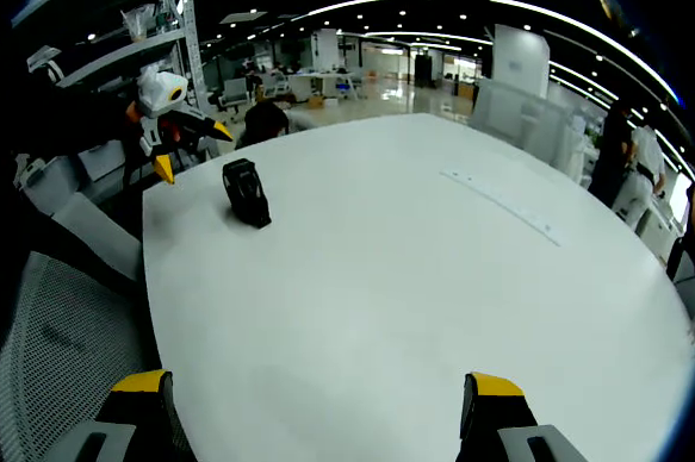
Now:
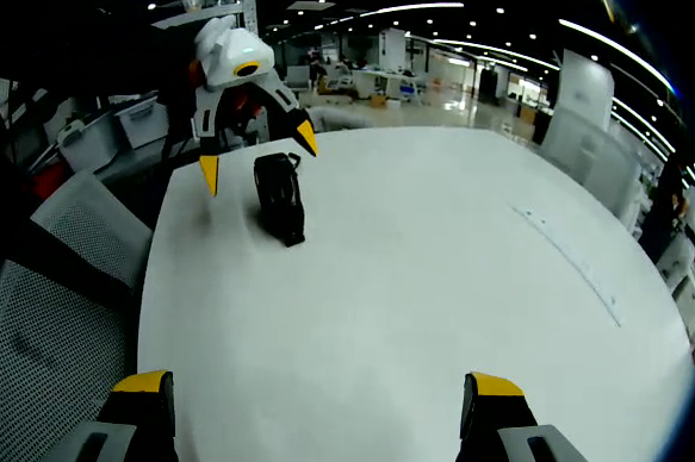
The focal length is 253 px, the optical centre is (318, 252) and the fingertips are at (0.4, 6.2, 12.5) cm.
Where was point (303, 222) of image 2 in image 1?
[267, 208]
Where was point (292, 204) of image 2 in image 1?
[257, 196]
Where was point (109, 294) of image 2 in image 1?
[122, 286]
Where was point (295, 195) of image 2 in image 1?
[258, 189]
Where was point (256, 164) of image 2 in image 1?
[224, 170]
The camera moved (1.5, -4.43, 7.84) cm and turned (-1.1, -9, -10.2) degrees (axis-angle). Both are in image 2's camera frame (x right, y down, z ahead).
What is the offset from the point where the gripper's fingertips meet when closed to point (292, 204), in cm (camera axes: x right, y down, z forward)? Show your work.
In image 1: (257, 196)
Lens distortion: too large to triangulate
Depth ≈ 28.0 cm
Right of the camera = (x − centre x) × depth / focal length = (292 − 318) × 28.0 / 253 = -2.9 cm
Down from the camera = (y − centre y) × depth / focal length = (204 − 252) × 28.0 / 253 = -5.3 cm
From the fingertips = (right, down, depth) − fingertips = (-2.9, -5.3, 28.0) − (0.4, 6.2, 12.5) = (-3.3, -11.5, 15.5) cm
Between the fingers? no
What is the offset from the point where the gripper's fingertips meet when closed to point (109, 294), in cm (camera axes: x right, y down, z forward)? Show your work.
In image 1: (122, 286)
Lens distortion: too large to triangulate
Depth ≈ 20.5 cm
Right of the camera ≈ -22.9 cm
Down from the camera ≈ 4.7 cm
From the fingertips = (right, down, depth) − fingertips = (-22.9, 4.7, 20.5) − (0.4, 6.2, 12.5) = (-23.3, -1.5, 8.0) cm
Between the fingers? no
